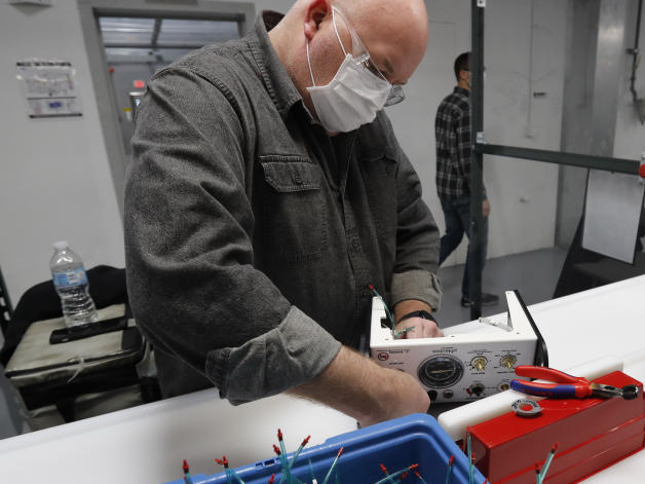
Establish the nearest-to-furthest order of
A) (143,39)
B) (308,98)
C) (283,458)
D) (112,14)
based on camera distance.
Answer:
(283,458)
(308,98)
(112,14)
(143,39)

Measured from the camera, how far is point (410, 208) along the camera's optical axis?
1.13m

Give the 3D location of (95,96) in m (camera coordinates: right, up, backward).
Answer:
(-1.15, 0.74, -2.73)

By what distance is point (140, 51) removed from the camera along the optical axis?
4.34 metres

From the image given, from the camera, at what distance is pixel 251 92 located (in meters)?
0.81

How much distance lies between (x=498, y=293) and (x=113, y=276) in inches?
97.2

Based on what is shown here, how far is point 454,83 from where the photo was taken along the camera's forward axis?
3.44 m

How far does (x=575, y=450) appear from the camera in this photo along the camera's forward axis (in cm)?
53

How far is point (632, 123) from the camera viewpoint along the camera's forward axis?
3423 mm

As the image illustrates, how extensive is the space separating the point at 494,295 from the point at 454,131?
1.15 meters

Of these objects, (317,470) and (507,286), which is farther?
(507,286)

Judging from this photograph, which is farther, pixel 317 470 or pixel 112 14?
pixel 112 14

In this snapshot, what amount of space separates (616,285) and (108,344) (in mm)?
1313

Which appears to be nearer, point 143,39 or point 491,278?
point 491,278

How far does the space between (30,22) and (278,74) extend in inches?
90.0

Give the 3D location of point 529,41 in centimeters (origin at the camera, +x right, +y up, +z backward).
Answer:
(140, 135, -321)

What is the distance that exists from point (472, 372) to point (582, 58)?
349 cm

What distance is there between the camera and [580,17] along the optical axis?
3.28m

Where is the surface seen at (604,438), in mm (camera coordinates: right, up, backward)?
(343, -239, -543)

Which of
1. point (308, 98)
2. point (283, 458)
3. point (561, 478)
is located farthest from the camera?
point (308, 98)

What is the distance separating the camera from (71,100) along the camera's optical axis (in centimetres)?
270

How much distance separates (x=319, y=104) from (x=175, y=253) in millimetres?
412

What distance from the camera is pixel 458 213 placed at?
3.23 meters
